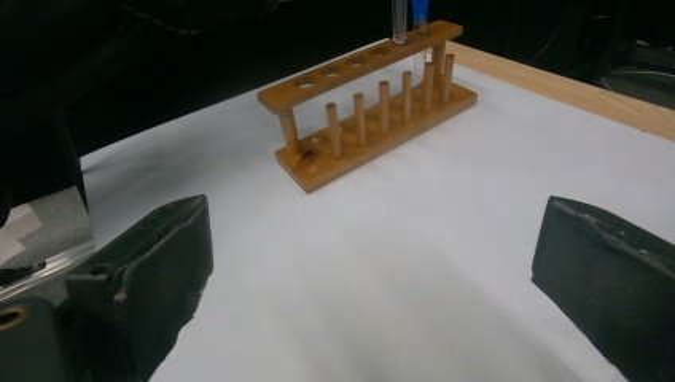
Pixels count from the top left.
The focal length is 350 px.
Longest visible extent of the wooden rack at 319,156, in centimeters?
Roughly 19.5 centimeters.

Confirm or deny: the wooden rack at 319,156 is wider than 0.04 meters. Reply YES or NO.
YES.

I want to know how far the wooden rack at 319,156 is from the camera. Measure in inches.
Roughly 13.9 inches.

